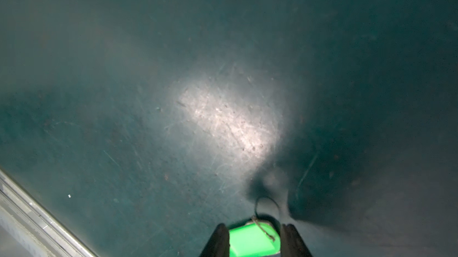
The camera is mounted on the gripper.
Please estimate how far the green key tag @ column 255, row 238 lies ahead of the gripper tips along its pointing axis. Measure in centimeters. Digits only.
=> 1.2
